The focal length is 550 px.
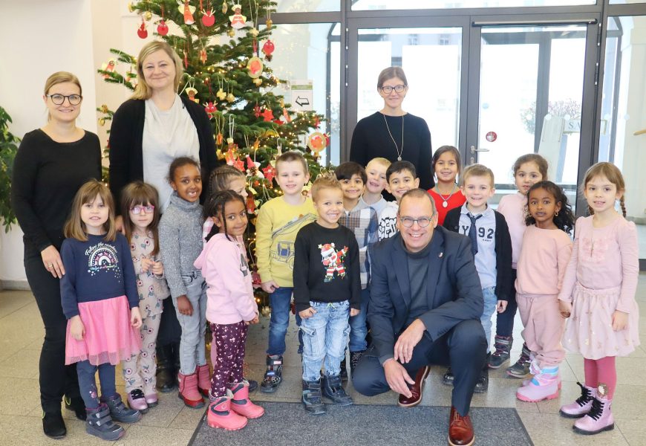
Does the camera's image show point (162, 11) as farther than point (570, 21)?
No

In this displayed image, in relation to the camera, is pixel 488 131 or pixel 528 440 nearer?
pixel 528 440

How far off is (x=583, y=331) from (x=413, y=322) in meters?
0.84

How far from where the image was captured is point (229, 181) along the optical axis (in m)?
2.86

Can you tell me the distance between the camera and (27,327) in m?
4.18

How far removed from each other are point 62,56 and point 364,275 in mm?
3480

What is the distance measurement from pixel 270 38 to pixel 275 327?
406 centimetres

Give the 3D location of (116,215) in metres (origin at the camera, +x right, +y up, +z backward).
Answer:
(-1.04, 0.04, -2.78)

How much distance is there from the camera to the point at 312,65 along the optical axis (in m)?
6.17

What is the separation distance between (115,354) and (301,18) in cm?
452

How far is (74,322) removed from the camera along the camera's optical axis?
247 centimetres

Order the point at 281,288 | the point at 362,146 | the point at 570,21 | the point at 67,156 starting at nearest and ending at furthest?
1. the point at 67,156
2. the point at 281,288
3. the point at 362,146
4. the point at 570,21

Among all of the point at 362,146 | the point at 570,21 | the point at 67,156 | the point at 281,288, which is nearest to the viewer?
the point at 67,156

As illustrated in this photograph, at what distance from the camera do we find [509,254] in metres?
3.05

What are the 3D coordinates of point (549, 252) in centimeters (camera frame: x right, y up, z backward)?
(124, -16, -301)

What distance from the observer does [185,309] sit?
2793 mm

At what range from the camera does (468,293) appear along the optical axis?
8.66ft

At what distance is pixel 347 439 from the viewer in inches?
102

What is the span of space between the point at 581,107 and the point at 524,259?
3.62 metres

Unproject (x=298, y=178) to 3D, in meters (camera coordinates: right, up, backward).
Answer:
(-0.13, 0.24, -2.94)

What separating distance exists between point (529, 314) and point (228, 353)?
1.66 m

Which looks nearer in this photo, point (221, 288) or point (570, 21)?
point (221, 288)

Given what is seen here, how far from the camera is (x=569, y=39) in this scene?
589cm
